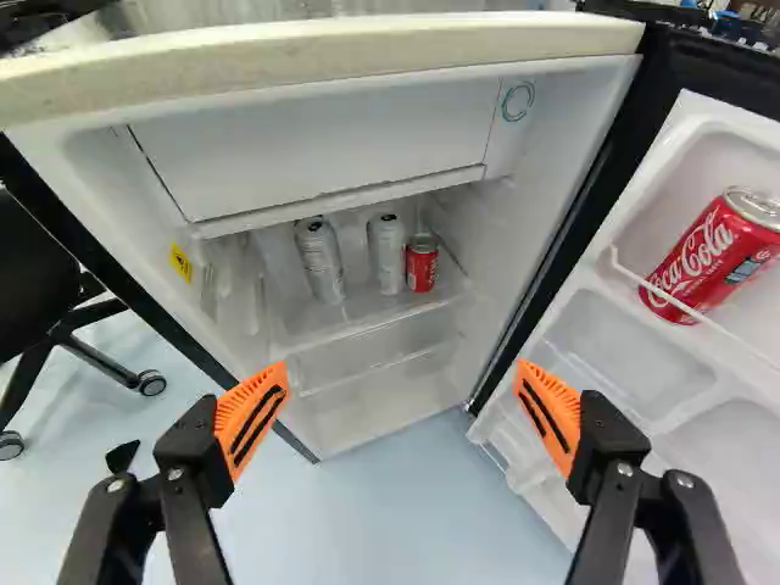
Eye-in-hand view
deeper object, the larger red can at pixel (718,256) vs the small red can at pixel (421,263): the small red can
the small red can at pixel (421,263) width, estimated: 6cm
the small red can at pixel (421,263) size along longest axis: 11cm
